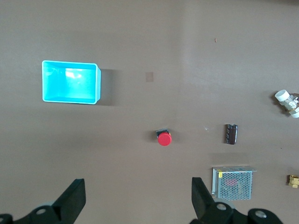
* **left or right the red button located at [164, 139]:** Right
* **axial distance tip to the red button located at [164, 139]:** 13.5 inches
